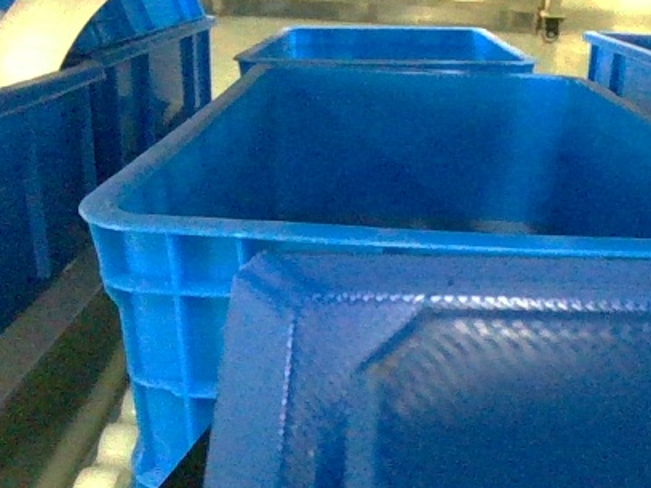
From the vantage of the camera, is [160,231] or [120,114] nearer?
[160,231]

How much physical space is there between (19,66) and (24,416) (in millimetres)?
313

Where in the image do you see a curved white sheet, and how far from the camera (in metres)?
(51,16), 0.573 metres

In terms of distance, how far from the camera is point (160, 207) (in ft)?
1.026

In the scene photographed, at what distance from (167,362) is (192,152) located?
135 mm

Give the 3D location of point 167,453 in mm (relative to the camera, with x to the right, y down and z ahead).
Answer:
(-71, 94, 301)

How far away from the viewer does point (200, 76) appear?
3.229ft

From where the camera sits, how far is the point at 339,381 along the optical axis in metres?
0.075

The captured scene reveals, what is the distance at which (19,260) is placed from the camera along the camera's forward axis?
505mm

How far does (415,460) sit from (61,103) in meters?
0.544

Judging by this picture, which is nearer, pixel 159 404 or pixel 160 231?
pixel 160 231

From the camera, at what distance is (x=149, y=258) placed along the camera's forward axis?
25.2cm

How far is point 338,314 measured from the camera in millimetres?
80

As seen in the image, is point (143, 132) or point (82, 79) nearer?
point (82, 79)

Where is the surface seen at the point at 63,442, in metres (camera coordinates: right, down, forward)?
(-0.153, 0.117, 0.398)

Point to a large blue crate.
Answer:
(467, 244)

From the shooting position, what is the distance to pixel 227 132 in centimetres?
45.1

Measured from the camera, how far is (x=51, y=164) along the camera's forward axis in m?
0.540
